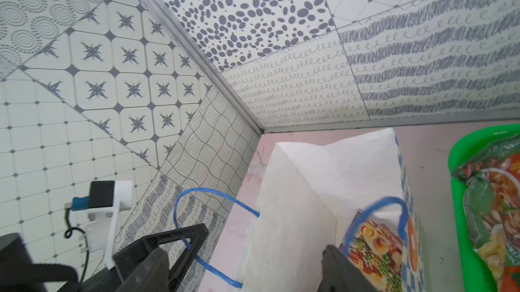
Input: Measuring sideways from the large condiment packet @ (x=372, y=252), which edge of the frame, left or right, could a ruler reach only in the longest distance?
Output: left
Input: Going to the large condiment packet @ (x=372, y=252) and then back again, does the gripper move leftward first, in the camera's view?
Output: no
